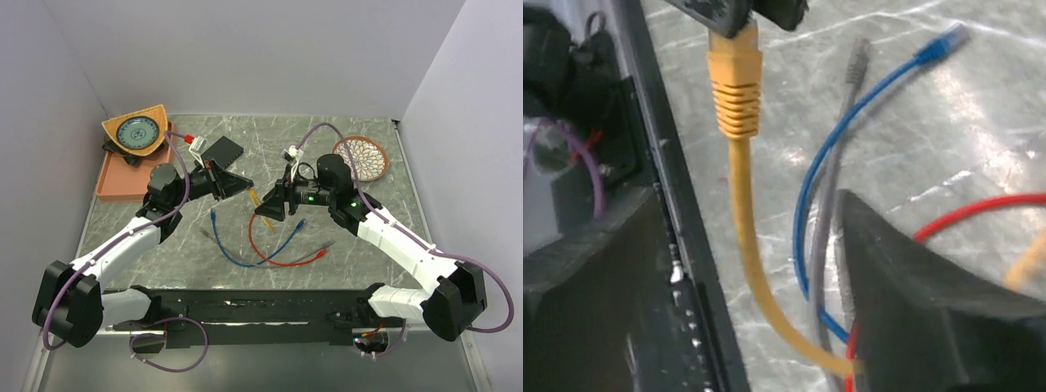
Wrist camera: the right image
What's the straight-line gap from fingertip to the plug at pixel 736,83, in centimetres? Around 4.1 centimetres to the plug at pixel 736,83.
